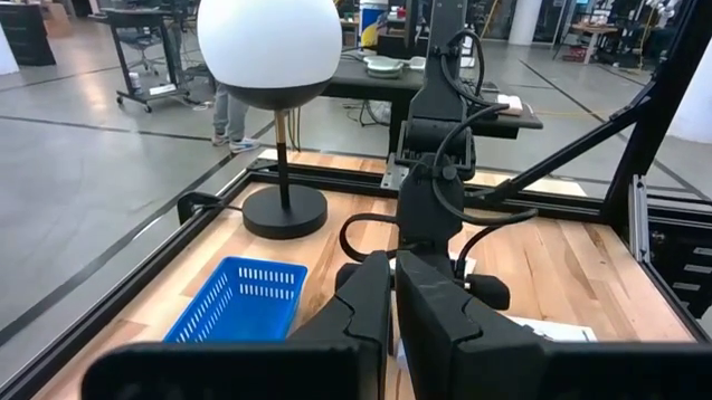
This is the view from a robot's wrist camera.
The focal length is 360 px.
Which one is closer up, the spot at (130, 132) or the spot at (172, 95)?
(A) the spot at (172, 95)
(B) the spot at (130, 132)
-> B
Camera distance of the spot at (25, 73)?
(A) 721 centimetres
(B) 454 centimetres
-> B
What's the depth to the spot at (396, 355)?
(A) 41 centimetres
(B) 26 centimetres
-> A
How far does the camera sit from the spot at (617, 20)?
(A) 472 centimetres
(B) 225 centimetres
(C) 107 centimetres
(D) 991 centimetres
-> A
farther from camera: the spot at (187, 46) or the spot at (380, 144)?
(A) the spot at (380, 144)
(B) the spot at (187, 46)
-> B
